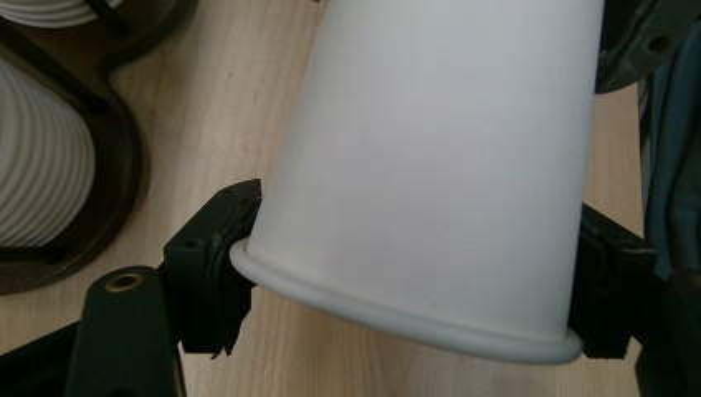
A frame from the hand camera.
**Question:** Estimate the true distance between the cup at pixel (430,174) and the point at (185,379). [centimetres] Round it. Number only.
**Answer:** 15

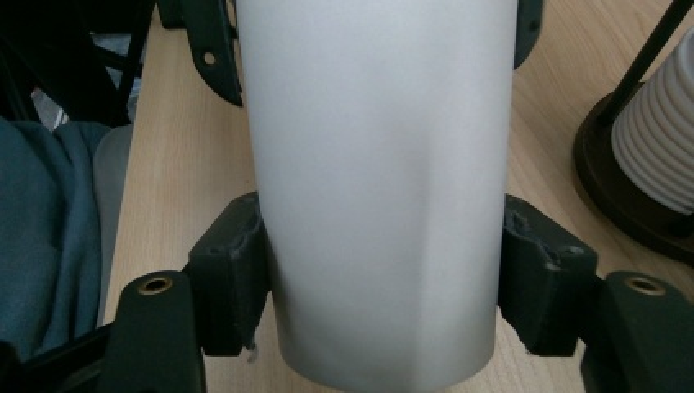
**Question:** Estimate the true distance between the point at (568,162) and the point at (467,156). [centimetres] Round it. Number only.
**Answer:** 16

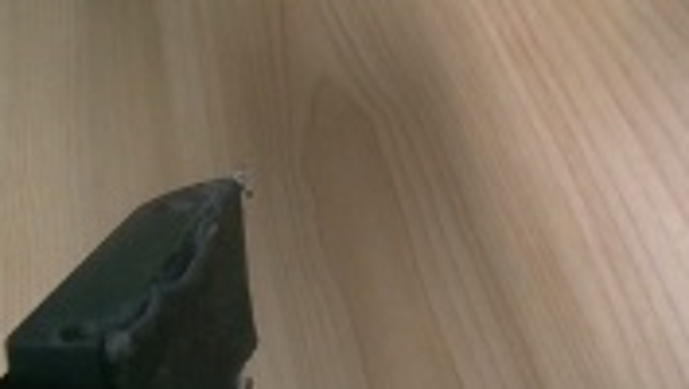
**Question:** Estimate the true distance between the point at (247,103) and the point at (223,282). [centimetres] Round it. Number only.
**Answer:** 17

